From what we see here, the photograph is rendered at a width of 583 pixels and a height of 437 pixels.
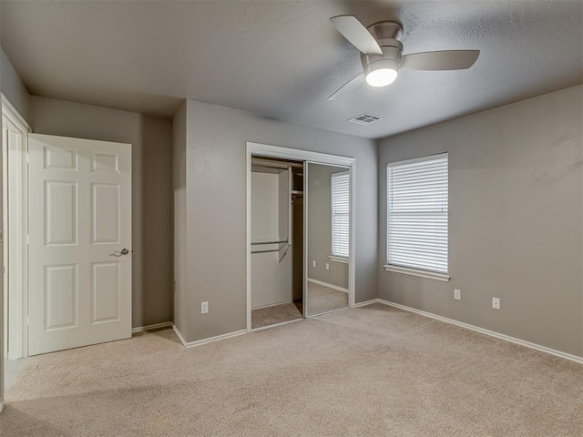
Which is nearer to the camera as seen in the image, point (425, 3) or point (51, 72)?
point (425, 3)

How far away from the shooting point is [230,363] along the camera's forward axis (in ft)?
8.96

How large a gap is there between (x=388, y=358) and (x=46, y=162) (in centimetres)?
375

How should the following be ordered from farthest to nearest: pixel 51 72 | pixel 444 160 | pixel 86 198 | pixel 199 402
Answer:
pixel 444 160 → pixel 86 198 → pixel 51 72 → pixel 199 402

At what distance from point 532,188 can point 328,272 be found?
2.50m

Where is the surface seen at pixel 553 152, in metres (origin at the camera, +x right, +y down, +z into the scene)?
(2.51, -0.63, 2.94)

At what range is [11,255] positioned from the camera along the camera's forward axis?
2.84m

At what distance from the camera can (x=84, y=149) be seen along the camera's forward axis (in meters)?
3.10

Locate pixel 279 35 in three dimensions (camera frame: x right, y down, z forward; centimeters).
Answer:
(-8, -121, 202)

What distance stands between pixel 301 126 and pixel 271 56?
1.67 meters

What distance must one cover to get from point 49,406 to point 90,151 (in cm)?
227

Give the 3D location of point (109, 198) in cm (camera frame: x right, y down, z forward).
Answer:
(-193, -21, 325)

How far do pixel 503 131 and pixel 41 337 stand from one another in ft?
16.8

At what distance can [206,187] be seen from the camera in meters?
3.23

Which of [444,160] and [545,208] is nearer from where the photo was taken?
[545,208]

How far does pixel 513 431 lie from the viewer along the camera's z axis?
1872 millimetres

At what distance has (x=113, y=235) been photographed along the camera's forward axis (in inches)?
129

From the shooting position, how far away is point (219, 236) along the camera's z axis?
3307 mm

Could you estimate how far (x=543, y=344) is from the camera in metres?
3.01

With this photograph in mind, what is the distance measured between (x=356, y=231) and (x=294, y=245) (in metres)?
0.93

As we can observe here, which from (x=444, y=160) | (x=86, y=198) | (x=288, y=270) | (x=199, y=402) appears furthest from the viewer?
(x=288, y=270)

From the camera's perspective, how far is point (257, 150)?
140 inches

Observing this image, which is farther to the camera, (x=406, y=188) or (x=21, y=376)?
(x=406, y=188)
